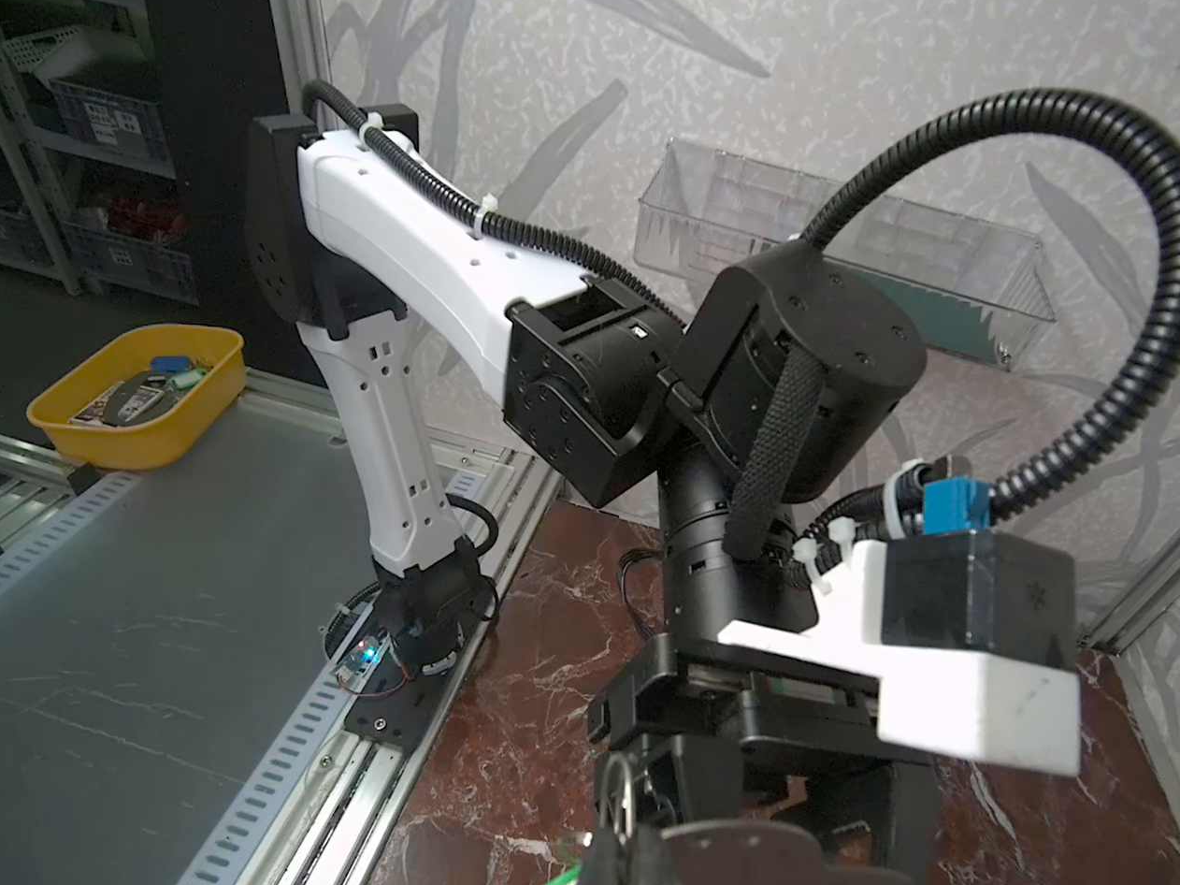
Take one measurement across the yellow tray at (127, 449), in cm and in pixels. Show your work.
True size ≈ 25.2 cm
Opposite edges: (70, 455), (234, 331)
Size in the image = √((234 − 70)² + (455 − 331)²) = 206 px
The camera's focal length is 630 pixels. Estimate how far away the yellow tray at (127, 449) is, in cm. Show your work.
Distance from the camera = focal length × true size ÷ size in the image = 630 × 25.2 ÷ 206 = 77.1 cm
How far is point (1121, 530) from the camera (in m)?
0.729
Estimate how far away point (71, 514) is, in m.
0.714
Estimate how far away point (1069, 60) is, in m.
0.508
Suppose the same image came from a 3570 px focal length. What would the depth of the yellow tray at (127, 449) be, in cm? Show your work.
Distance from the camera = focal length × true size ÷ size in the image = 3570 × 25.2 ÷ 206 = 436.7 cm
